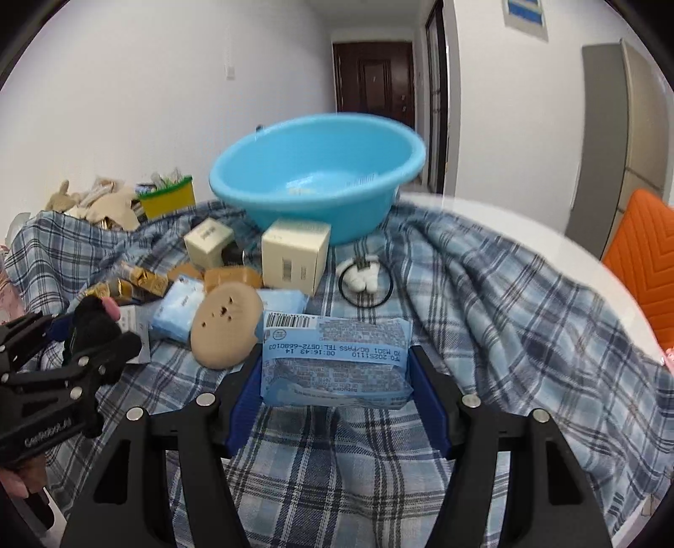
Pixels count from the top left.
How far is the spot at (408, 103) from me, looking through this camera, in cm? 310.1 cm
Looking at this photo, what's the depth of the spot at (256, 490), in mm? 117 mm
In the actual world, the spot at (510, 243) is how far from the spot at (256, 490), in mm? 379 mm
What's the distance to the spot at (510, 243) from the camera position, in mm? 287 mm
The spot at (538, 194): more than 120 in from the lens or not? no
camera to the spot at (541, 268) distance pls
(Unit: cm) 25.0 cm
